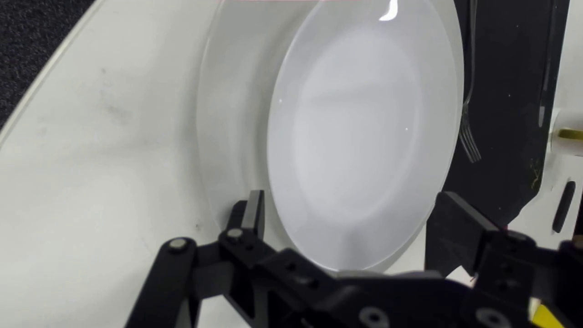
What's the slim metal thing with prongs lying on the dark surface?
It's a fork.
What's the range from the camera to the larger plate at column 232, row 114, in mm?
146 mm
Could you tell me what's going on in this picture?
A black gripper is reaching over pale dishes on a white surface, with a dark area holding some cutlery alongside.
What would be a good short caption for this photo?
Robot gripper over tableware
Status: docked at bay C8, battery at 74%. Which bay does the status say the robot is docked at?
Bay C8
